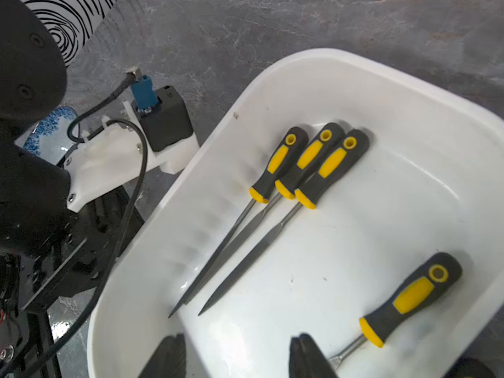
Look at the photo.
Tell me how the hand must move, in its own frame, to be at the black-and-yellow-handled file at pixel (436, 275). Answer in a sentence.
Move 10.6 cm right, 3.1 cm down and 6.3 cm forward.
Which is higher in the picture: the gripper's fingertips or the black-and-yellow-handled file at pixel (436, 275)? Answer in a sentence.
In the picture, the black-and-yellow-handled file at pixel (436, 275) appears higher than the gripper's fingertips.
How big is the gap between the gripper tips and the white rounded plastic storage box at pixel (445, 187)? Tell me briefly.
Something like 15.8 cm.
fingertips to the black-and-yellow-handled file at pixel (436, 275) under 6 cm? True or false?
False
